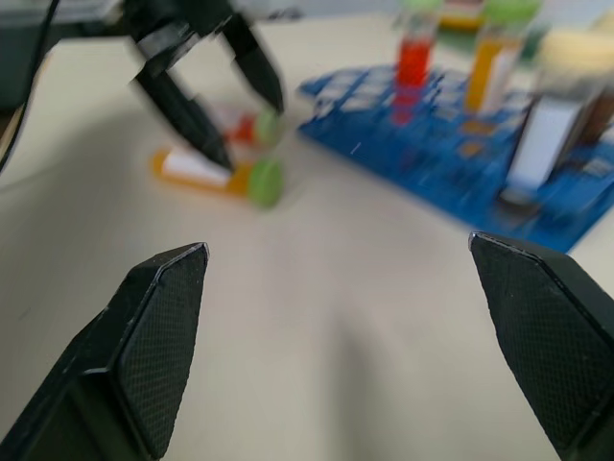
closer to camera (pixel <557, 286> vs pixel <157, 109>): pixel <557, 286>
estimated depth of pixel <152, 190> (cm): 27.4
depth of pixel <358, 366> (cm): 16.4
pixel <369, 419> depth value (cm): 14.5
